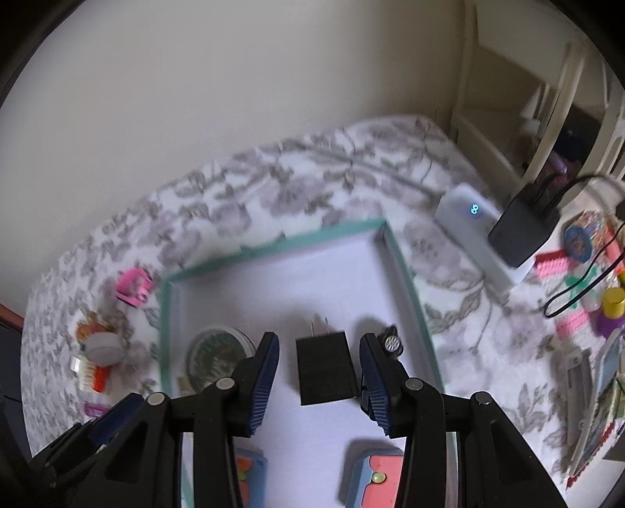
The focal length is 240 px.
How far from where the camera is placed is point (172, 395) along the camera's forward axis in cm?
17.6

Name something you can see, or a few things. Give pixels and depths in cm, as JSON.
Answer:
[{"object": "white power bank", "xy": [481, 231], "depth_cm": 18.7}, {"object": "teal-rimmed tray", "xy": [274, 250], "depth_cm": 21.7}, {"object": "black toy car", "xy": [393, 344], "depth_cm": 15.5}, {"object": "round tin", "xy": [215, 356], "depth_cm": 17.5}, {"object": "black plug charger", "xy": [326, 367], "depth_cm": 15.9}]

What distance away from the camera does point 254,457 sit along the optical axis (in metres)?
0.148

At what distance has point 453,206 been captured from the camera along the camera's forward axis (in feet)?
0.666

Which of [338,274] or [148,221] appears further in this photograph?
[148,221]

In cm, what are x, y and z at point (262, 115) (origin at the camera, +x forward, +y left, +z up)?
(30.2, 8.3, 24.4)

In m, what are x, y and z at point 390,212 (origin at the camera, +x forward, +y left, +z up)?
(0.240, -0.078, 0.066)

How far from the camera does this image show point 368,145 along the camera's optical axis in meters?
0.293

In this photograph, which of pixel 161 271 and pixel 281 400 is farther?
pixel 161 271

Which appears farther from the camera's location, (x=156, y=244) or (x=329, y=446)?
(x=156, y=244)

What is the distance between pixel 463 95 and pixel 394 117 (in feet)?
0.498

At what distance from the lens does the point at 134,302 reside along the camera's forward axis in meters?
0.234

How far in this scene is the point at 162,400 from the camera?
0.062m

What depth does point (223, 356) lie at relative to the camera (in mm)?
175

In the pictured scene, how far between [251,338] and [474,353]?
0.658ft

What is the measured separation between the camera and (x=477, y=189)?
241 millimetres

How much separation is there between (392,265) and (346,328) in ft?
0.232

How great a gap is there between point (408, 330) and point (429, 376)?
44mm
